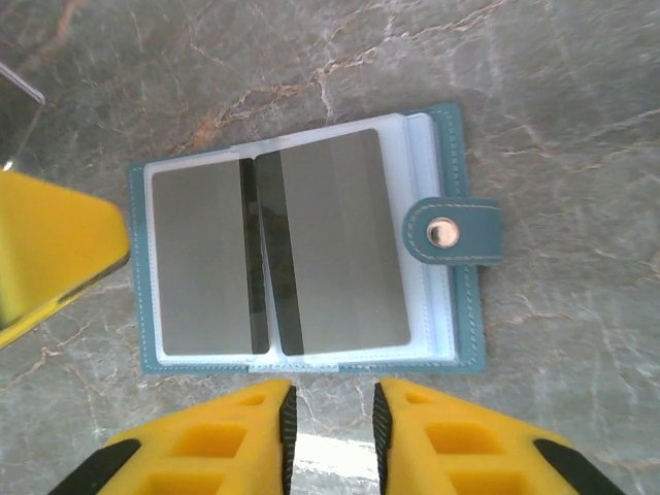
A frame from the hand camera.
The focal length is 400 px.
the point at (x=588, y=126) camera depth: 147 millimetres
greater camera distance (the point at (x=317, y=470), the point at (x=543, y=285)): the point at (x=317, y=470)
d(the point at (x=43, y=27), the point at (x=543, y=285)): 288 millimetres
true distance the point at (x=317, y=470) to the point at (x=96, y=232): 136 millimetres
